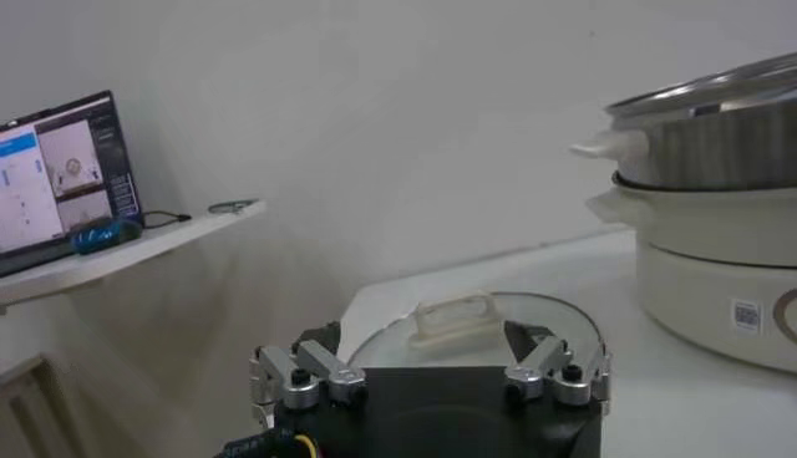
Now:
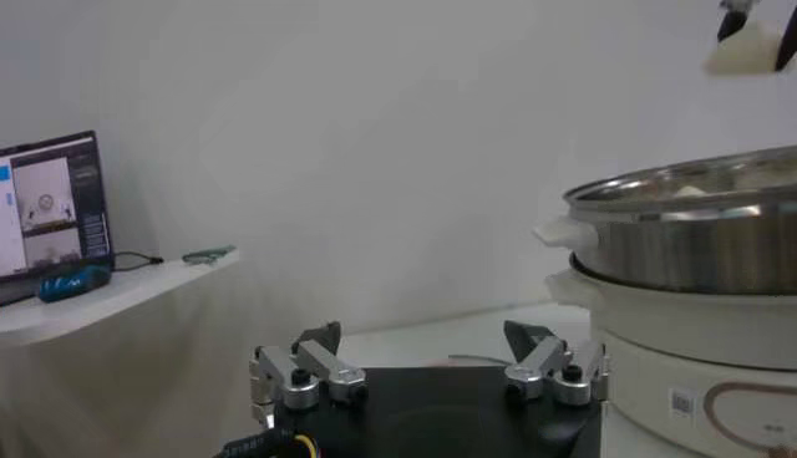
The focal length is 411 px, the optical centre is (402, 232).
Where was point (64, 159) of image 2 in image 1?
[85, 122]
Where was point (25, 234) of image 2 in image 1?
[58, 199]
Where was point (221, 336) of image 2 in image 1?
[254, 291]
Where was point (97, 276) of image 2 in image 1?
[128, 228]
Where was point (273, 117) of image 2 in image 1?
[287, 62]
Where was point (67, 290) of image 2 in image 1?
[100, 242]
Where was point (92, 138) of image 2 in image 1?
[110, 98]
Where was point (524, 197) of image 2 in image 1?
[556, 128]
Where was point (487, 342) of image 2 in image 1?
[522, 279]
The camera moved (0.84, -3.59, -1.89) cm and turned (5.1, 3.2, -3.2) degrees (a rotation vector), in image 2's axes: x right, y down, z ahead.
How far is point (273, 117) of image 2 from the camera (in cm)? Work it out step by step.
In image 1: (287, 62)
Lens distortion: small
Corrected for the turn = (287, 62) rotated by (-5.1, -3.2, 3.2) degrees = (275, 94)
Parallax in y = 94 - 117 = -23 px
Pixels from centre = 94 - 232 = -138 px
Depth = (focal length * move down - pixels from centre * move ahead) / parallax = (411 * (-3.59) - (-138) * (-1.89)) / (-23) = (-1475.49 - 260.82) / (-23) = -1736.31 / (-23) = 75.5 cm
